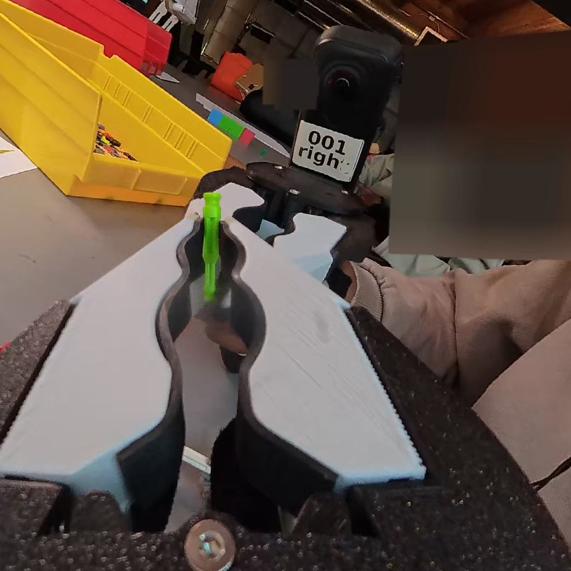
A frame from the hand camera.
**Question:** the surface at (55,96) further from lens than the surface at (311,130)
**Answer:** yep

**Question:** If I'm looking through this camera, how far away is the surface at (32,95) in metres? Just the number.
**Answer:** 0.379

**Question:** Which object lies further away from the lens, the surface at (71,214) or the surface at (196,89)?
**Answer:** surface at (196,89)

